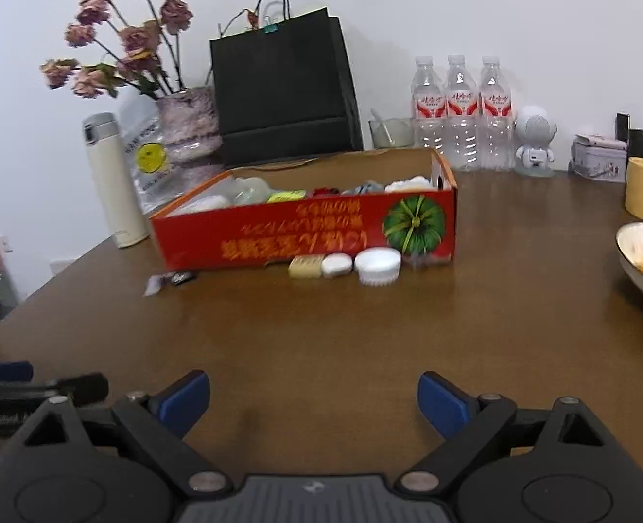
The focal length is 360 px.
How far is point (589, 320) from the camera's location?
0.216 m

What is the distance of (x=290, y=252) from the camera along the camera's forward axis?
0.363 meters

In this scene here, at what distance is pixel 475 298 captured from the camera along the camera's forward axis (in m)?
0.269

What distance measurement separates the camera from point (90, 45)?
2.320 feet

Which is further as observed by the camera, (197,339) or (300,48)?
(300,48)

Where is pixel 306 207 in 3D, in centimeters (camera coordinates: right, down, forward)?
(-1.3, -5.0, 33.5)

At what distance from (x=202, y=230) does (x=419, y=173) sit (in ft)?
1.047

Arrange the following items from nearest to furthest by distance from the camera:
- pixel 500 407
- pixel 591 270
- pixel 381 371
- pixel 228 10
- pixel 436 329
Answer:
pixel 500 407 < pixel 381 371 < pixel 436 329 < pixel 591 270 < pixel 228 10

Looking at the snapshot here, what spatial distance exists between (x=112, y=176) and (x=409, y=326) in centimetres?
50.6

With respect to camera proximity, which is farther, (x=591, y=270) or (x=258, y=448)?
(x=591, y=270)

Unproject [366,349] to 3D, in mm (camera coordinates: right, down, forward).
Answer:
(30, 59, 238)

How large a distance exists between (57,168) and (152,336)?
104.8 centimetres

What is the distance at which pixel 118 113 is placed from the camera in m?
0.796

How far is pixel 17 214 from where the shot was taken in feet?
3.625

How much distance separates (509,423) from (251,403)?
167 mm

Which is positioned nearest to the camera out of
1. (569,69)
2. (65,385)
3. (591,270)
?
(65,385)

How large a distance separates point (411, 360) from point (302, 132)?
500 mm

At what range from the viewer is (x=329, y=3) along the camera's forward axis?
58.2cm

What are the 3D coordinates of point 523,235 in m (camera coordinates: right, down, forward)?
(0.224, -0.032, 0.357)

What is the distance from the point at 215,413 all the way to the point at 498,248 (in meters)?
0.303

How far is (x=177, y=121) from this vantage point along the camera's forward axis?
64.6 cm

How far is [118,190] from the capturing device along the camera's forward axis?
1.690ft
